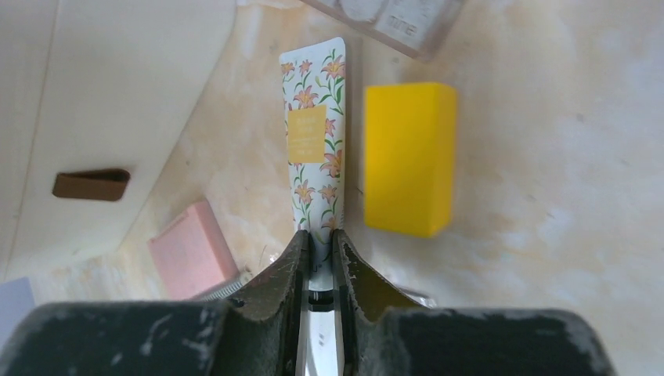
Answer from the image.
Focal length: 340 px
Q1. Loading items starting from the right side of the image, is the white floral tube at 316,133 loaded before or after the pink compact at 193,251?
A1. before

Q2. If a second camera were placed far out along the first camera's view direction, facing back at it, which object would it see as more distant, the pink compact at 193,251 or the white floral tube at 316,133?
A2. the white floral tube

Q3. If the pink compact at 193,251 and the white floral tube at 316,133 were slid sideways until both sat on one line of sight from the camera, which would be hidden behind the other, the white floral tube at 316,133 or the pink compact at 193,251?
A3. the pink compact

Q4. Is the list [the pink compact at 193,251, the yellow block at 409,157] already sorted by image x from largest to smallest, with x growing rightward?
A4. no

